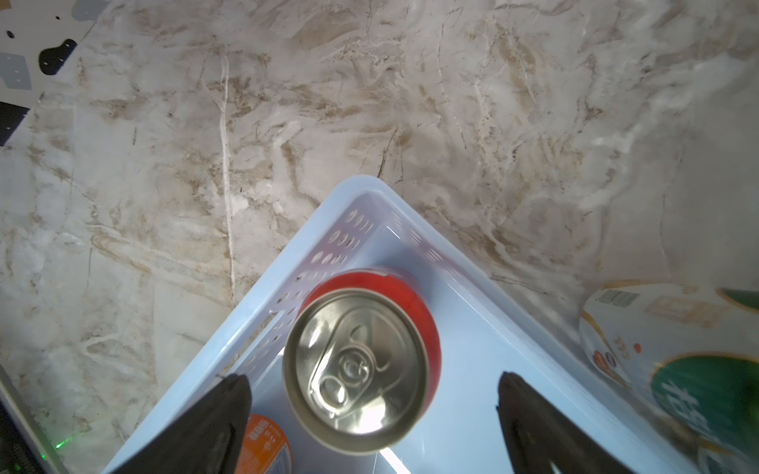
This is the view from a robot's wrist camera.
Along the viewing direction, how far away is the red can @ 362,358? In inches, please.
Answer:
approx. 3.9 in
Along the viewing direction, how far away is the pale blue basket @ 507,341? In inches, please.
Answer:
approx. 7.6 in
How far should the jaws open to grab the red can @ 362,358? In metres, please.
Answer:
approx. 0.060 m
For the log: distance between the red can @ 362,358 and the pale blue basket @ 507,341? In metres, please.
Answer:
approx. 0.141 m
